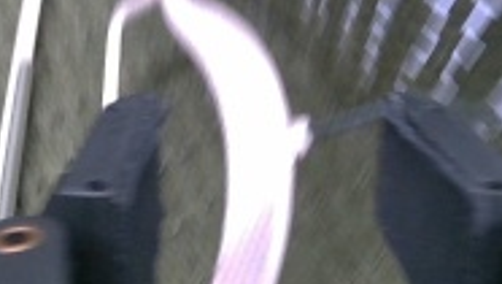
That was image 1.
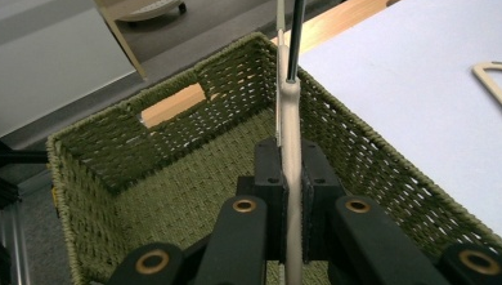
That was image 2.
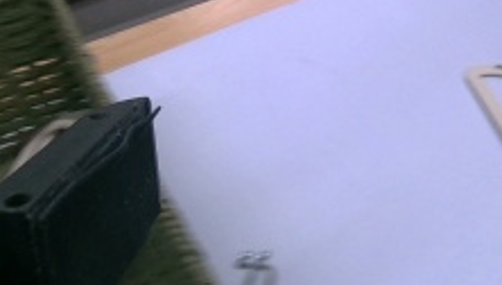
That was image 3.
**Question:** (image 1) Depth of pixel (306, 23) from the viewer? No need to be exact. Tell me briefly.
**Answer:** Estimated at 220 millimeters.

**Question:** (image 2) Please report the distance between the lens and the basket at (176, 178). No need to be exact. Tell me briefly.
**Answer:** 364 millimeters.

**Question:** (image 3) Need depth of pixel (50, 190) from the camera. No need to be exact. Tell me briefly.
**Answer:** 69 millimeters, roughly.

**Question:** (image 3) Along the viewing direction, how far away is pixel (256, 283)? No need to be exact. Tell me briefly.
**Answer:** 289 millimeters, roughly.

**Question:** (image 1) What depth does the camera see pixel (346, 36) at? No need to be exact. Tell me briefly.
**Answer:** Its depth is about 199 millimeters.

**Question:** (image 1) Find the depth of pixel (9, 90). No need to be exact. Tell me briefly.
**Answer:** 244 millimeters from the camera.

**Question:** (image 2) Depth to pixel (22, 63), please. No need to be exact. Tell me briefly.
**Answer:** I'd say 1113 millimeters.

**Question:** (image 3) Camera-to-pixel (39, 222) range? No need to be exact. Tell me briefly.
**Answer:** It's roughly 65 millimeters from the lens.

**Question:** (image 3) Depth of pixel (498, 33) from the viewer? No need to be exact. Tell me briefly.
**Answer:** The depth is 436 millimeters.

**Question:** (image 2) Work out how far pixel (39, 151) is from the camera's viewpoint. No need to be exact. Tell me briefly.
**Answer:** That's 1124 millimeters.

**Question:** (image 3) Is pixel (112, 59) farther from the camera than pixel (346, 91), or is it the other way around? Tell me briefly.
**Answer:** Pixel (112, 59) is the more distant one.

